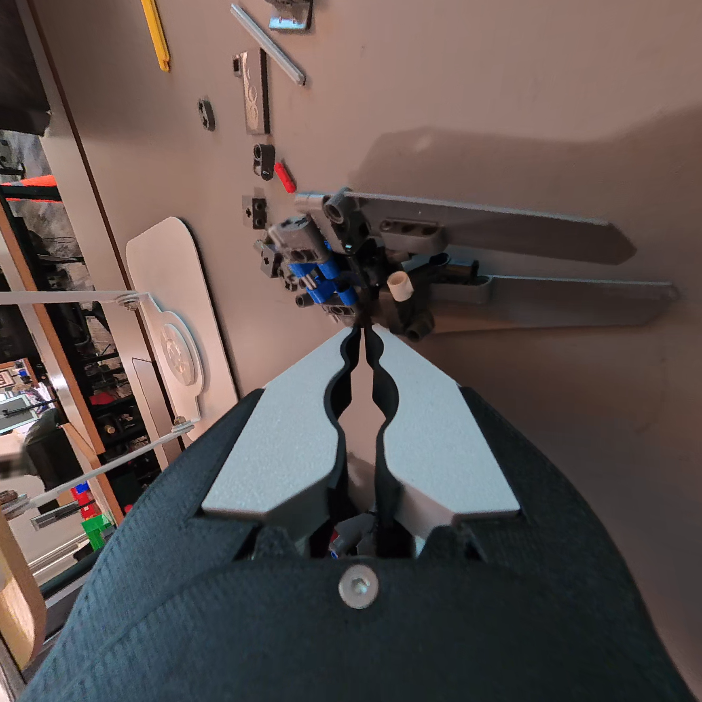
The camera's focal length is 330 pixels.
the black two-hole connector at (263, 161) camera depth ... 16.6 centimeters
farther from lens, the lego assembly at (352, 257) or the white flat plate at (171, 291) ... the white flat plate
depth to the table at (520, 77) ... 9.3 centimeters
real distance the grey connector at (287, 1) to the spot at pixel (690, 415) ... 20.0 centimeters
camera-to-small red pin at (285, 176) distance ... 16.3 centimeters
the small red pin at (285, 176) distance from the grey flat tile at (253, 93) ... 4.1 centimeters
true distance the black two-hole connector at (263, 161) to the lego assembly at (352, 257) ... 8.8 centimeters
